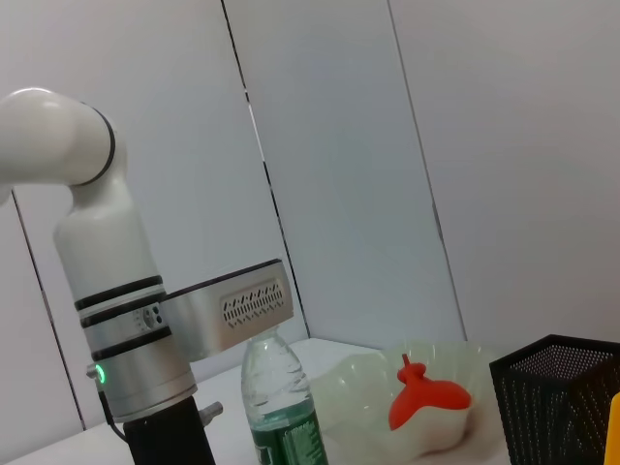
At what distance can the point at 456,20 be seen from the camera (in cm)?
62.0

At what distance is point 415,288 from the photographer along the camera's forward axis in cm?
79.9

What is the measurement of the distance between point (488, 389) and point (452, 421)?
93 millimetres

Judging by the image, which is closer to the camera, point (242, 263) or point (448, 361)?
point (448, 361)

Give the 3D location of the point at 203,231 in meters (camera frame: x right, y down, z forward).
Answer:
(-0.192, -0.005, 1.000)

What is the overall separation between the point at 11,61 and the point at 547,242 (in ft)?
2.534

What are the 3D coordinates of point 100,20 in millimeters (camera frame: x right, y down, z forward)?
(-339, -334, 927)

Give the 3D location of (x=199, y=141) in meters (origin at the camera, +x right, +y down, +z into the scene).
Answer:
(-0.200, -0.157, 1.001)

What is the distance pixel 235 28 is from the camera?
101.9 centimetres

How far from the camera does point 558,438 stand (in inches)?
15.96

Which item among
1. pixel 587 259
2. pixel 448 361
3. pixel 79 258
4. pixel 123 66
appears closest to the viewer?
pixel 79 258

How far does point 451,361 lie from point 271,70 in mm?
553

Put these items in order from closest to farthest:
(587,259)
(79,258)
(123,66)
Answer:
(79,258) < (587,259) < (123,66)

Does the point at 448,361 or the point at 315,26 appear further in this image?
the point at 315,26

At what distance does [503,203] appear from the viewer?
63.3 centimetres

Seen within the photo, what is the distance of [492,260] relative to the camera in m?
0.668

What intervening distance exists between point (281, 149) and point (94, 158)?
23.93 inches

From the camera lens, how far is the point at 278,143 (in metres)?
1.007

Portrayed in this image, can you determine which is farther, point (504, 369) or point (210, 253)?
point (210, 253)

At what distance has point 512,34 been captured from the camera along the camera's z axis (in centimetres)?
56.8

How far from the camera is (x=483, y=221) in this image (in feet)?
2.172

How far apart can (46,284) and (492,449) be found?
665mm

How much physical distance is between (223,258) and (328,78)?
36.5 cm
